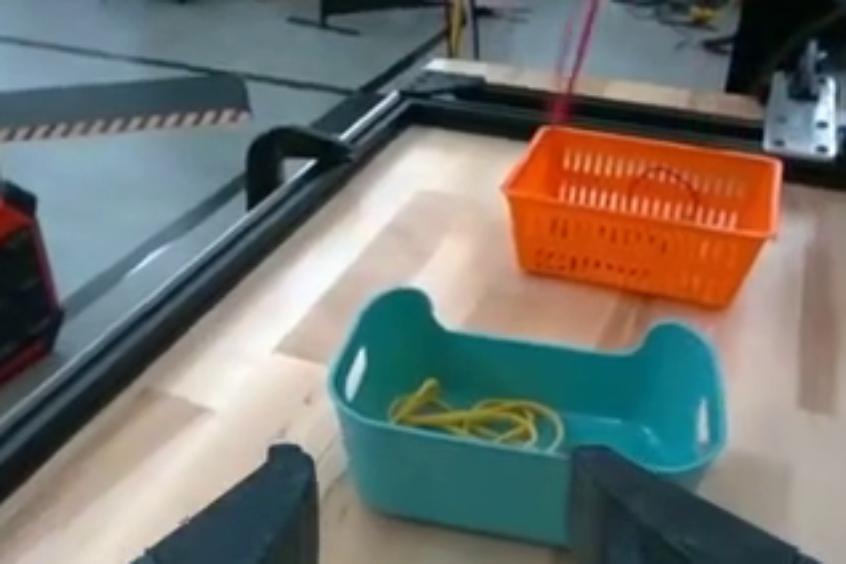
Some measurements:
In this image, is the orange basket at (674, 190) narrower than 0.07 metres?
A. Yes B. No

B.

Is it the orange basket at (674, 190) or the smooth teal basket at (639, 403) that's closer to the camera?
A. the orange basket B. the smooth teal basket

B.

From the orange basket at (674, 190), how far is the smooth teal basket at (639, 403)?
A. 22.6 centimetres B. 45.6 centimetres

A.

